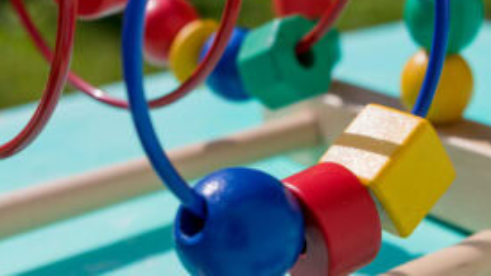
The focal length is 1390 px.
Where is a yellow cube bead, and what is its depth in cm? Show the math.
Location: (395, 163)
Opposite edges: (359, 115), (429, 212)
Size in the image = sqrt((429 - 359)**2 + (212 - 115)**2) = 120 px
Actual size ~ 2.3 cm
Depth = focal length * actual size / size in the image = 1390 * 2.3 / 120 = 26.6 cm
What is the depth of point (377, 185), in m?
0.257
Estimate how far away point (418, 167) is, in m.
0.262
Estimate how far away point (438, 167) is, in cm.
26.6
